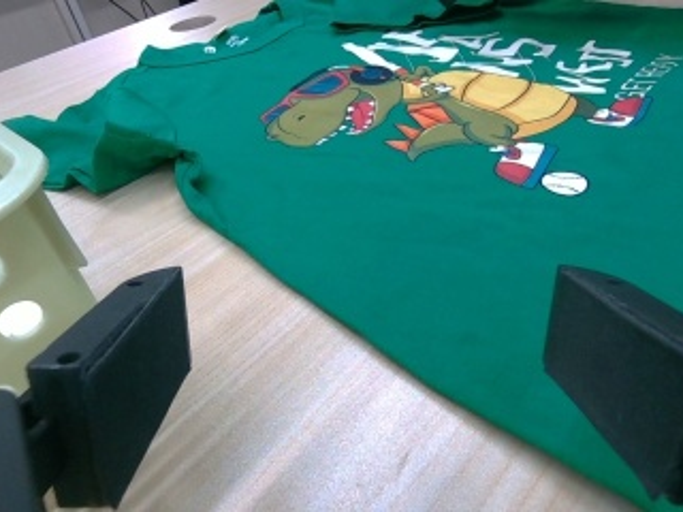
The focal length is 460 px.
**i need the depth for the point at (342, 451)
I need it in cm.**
12.6

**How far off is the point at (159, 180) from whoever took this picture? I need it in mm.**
244

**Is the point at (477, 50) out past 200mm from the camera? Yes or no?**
Yes.

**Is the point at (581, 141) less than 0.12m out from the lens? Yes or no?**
No.

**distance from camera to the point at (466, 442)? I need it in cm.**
12.4

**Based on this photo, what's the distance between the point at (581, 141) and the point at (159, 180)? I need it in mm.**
214

